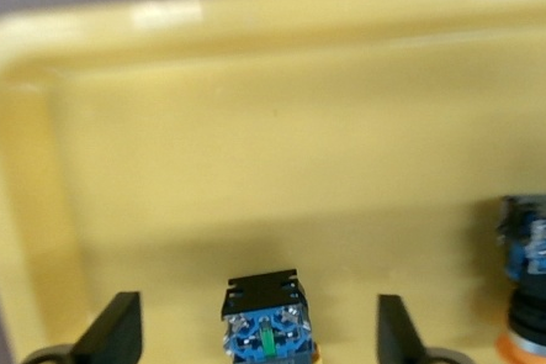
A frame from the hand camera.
Q: What's the straight-line gap from fingertip to the yellow tray located at x=164, y=148?
A: 4.6 cm
B: 8.4 cm
C: 15.1 cm
D: 2.6 cm
A: B
